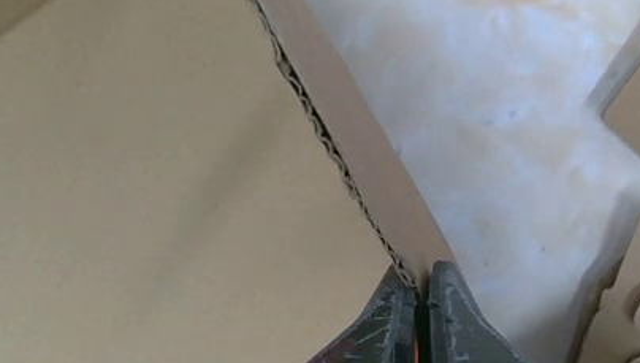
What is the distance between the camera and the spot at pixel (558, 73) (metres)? Around 0.313 m.
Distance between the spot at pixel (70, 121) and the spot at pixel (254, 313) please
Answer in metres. ~0.091 m
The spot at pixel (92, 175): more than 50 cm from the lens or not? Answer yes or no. no
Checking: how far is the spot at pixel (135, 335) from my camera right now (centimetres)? Roughly 26.1 cm from the viewpoint.
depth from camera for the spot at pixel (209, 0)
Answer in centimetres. About 23.7 cm.
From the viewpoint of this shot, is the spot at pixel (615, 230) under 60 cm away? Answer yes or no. yes
